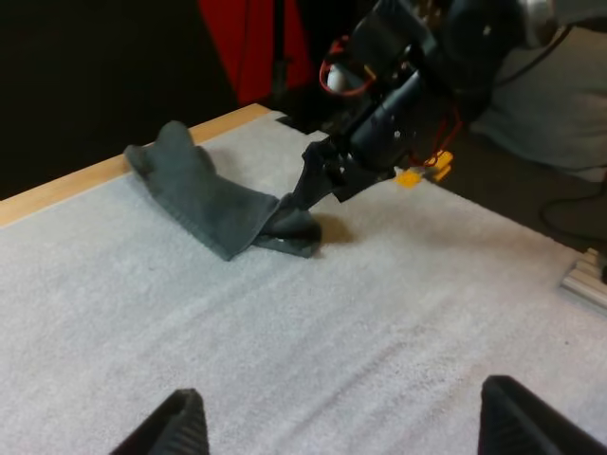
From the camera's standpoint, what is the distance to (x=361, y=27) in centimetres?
50.4

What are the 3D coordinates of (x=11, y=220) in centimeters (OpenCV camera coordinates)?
(-36.0, -2.0, 68.7)

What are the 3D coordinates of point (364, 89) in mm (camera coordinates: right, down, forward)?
(44, -136, 532)

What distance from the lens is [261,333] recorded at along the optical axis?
0.562 m

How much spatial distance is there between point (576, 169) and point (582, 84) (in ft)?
0.591

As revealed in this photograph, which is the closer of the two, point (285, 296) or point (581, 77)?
point (285, 296)

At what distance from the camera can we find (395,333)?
57.2 centimetres

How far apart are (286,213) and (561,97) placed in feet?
2.649

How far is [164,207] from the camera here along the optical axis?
71.0 cm

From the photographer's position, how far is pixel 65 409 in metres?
0.486

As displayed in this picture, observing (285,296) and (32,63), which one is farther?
(32,63)

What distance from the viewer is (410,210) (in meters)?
0.735

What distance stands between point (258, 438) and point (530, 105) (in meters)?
1.029

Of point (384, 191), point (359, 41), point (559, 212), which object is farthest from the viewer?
point (559, 212)

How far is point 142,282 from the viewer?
608 mm

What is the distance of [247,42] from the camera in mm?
1228

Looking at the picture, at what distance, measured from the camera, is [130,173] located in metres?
0.774

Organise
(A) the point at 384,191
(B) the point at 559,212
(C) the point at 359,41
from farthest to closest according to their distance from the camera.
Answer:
(B) the point at 559,212, (A) the point at 384,191, (C) the point at 359,41

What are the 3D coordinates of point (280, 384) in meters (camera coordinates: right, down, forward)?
(-0.033, 0.131, 0.517)

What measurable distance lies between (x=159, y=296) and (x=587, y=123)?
0.991 meters

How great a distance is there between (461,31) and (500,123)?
91.3 centimetres

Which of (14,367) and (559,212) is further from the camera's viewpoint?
(559,212)
